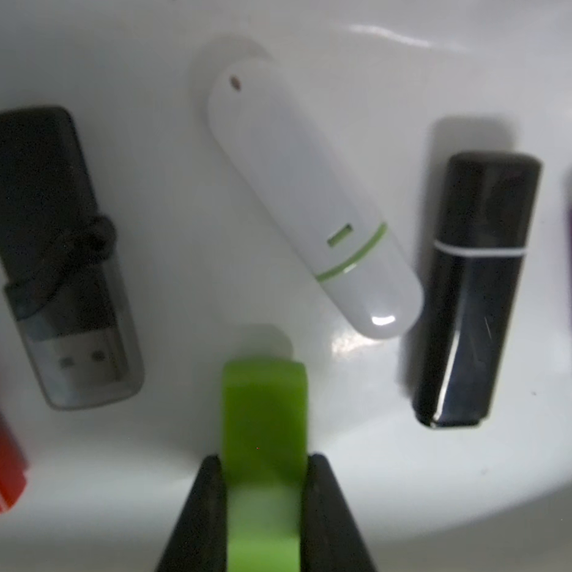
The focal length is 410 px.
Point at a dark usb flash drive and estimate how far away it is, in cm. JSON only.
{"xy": [22, 152], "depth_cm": 6.9}
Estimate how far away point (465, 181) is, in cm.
7.6
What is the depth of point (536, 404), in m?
0.101
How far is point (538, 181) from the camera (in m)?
0.077
